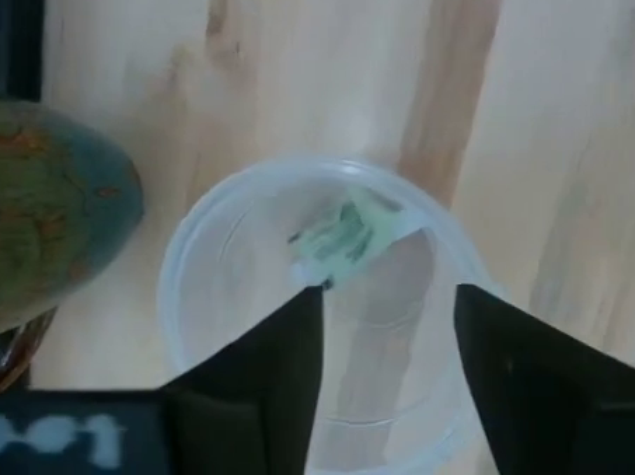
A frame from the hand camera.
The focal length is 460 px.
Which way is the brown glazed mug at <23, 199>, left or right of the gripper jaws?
Left
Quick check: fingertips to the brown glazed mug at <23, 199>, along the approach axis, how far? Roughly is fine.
2 in
